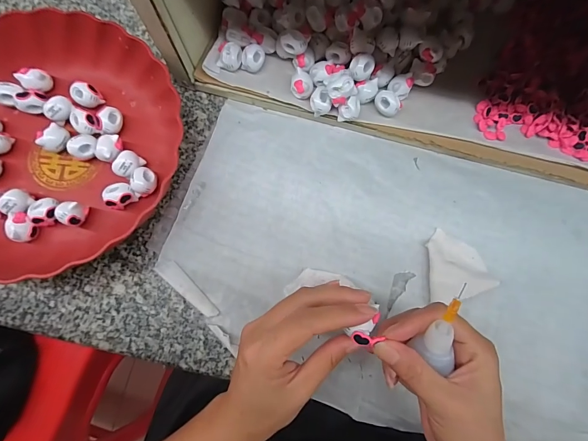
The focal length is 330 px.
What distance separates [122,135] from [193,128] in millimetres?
68

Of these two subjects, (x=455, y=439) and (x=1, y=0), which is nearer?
(x=455, y=439)

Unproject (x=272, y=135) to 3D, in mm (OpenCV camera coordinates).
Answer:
(-21, -85, 338)

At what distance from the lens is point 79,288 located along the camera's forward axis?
313 millimetres

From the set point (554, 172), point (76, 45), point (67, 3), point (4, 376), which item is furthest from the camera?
point (4, 376)

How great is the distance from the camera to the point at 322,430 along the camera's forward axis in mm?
347

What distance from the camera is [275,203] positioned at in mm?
323

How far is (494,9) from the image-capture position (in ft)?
1.137

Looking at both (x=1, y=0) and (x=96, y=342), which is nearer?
(x=96, y=342)

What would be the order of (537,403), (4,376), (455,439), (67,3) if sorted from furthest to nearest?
(4,376), (67,3), (537,403), (455,439)

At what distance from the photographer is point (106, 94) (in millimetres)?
353

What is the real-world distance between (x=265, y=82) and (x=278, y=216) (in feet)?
0.446

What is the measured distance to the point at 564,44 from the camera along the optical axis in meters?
0.320

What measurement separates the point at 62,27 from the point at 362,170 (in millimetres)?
318

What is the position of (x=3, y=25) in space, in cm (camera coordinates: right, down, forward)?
(-26.6, -17.9, 32.3)

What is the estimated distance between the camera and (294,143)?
33.7 cm

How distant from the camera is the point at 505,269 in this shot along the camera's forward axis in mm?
302

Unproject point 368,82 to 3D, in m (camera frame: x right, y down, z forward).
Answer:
(0.072, -0.132, 0.315)

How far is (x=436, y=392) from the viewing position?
0.193 m

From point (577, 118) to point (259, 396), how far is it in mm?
380

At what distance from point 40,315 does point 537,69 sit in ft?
1.700

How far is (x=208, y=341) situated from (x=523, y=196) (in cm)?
33.5

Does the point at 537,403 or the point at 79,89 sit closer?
the point at 537,403
